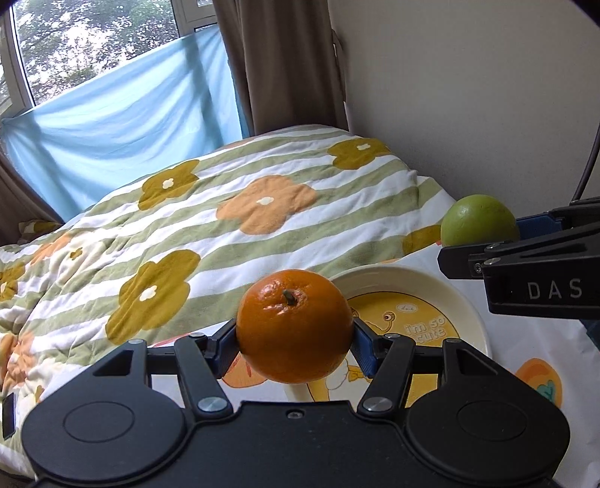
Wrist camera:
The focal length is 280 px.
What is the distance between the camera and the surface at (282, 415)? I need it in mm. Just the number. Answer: 59
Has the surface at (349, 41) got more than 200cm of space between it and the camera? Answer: nope
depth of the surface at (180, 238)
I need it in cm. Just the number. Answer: 73.3
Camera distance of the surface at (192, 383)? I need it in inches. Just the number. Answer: 2.8
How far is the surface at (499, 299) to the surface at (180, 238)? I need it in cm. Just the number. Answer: 76.5
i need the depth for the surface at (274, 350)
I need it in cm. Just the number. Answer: 11.4
